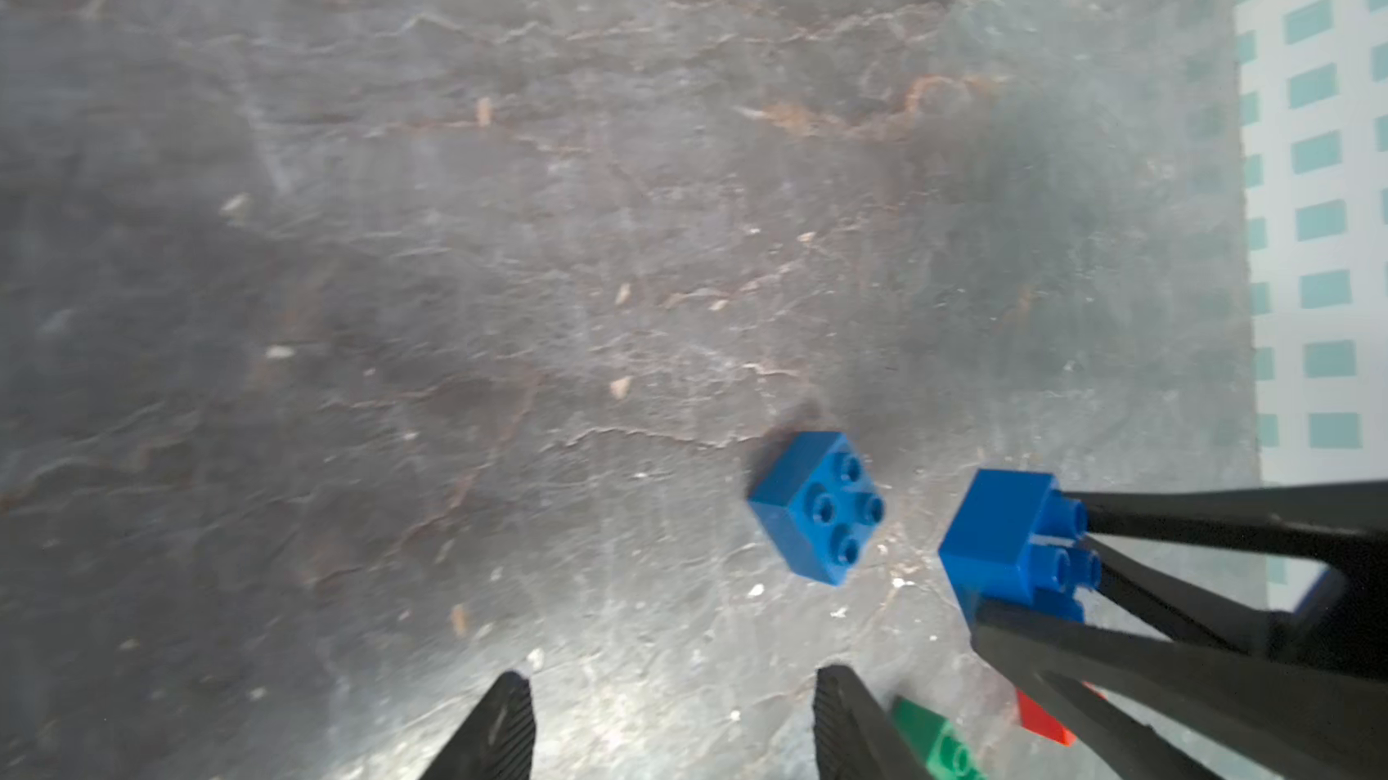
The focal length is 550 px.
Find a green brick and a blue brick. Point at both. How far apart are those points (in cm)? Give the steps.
Green brick: at (927, 732), depth ~ 19.3 cm
Blue brick: at (819, 507), depth ~ 16.0 cm
Difference in the image plane ~ 9.3 cm
Depth difference = 19.3 - 16.0 = 3.3 cm
Distance = sqrt(difference in the image plane**2 + depth difference**2) = sqrt(9.3**2 + 3.3**2) = 9.9 cm
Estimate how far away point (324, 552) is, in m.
0.11
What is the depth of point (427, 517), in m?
0.12
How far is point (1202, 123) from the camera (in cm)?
45.8
